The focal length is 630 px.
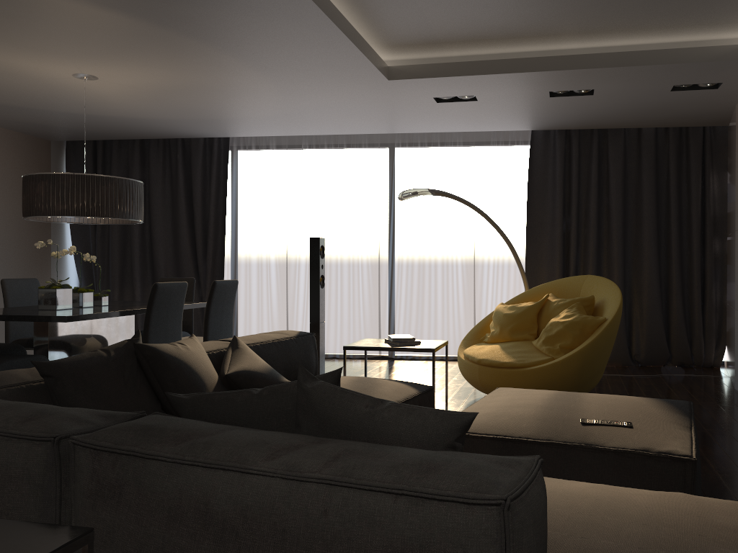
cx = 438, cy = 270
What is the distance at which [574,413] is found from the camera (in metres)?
2.75

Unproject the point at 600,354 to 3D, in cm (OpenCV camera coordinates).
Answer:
(115, 60, 450)

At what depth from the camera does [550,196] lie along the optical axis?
6.77 meters

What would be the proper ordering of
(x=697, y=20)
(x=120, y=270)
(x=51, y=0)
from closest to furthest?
(x=51, y=0) < (x=697, y=20) < (x=120, y=270)

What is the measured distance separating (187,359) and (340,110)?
363 cm

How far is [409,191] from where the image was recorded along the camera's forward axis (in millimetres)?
5593

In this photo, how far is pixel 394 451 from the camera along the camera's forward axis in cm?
129

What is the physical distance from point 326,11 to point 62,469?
2878 millimetres

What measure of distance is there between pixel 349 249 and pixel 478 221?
154 cm

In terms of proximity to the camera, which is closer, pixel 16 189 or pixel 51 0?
pixel 51 0

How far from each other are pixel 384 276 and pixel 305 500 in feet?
20.1

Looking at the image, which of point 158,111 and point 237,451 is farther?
point 158,111

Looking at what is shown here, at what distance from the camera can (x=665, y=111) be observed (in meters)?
5.80

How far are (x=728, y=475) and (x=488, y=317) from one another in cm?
278

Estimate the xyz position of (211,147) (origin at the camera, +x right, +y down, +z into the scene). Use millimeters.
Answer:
(-2630, -1417, 7342)

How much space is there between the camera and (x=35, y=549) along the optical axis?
1.13 meters

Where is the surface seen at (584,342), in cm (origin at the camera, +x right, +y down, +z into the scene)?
(104, 52, 452)

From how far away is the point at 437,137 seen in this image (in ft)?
23.6

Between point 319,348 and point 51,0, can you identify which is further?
point 319,348

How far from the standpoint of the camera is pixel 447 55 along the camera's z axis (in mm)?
4854

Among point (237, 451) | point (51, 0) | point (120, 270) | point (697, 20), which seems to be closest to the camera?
point (237, 451)

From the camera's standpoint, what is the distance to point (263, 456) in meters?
1.32

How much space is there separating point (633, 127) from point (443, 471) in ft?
19.5
